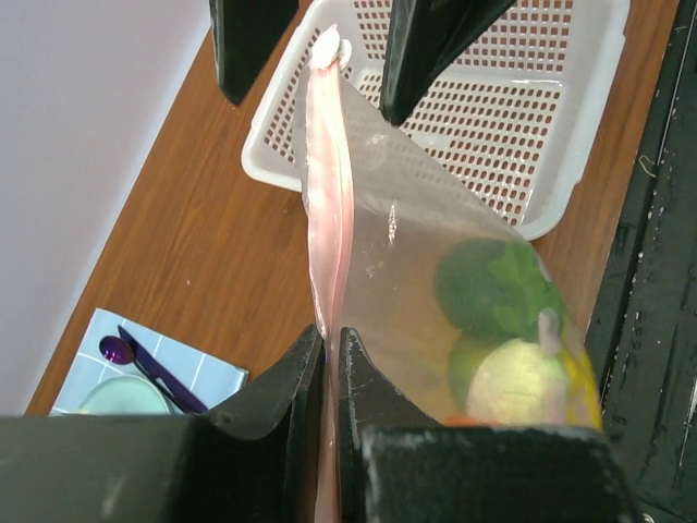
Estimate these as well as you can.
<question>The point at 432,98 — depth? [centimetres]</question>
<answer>Around 53.5 cm.</answer>
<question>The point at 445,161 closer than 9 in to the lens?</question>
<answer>no</answer>
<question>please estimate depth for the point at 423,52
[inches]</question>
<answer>It's roughly 6.0 in from the lens.</answer>
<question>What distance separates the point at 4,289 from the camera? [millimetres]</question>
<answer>It's roughly 599 mm from the lens.</answer>
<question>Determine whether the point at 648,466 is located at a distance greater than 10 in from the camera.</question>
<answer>yes</answer>
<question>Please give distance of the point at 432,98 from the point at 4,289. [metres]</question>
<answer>The distance is about 0.650 m.</answer>
